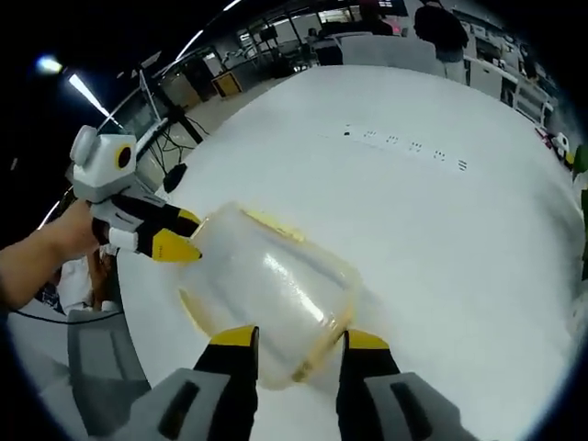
Query: distance from the surface at (356, 83) to the surface at (243, 202), in m?
Result: Around 0.542 metres.
Query: What's the depth of the surface at (364, 137) in this frame, in m?
Result: Around 0.305 metres.
Query: Identify the one closer to the camera: the surface at (367, 226) or the surface at (303, 161).
Result: The surface at (367, 226).
Query: Range to the surface at (197, 228), in m?
Result: Around 0.223 metres.
